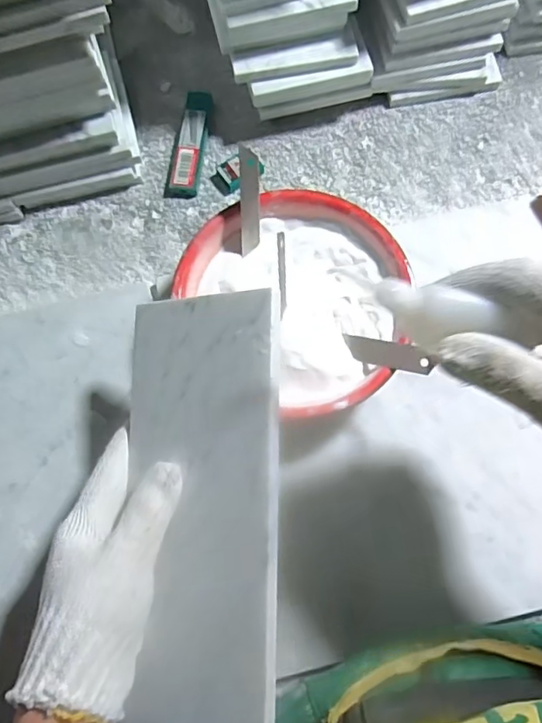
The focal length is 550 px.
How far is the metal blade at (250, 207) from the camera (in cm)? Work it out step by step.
Edges: (246, 147), (249, 253)
Physical size ~ 7.6 cm
Apparent size = sqrt((249 - 246)**2 + (253 - 147)**2) = 106 px
Depth = focal length * physical size / apparent size = 550 * 7.6 / 106 = 39.4 cm
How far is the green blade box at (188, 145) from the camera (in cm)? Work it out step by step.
Edges: (200, 91), (179, 198)
Physical size ~ 9.5 cm
Apparent size = sqrt((200 - 179)**2 + (198 - 91)**2) = 109 px
Depth = focal length * physical size / apparent size = 550 * 9.5 / 109 = 47.9 cm
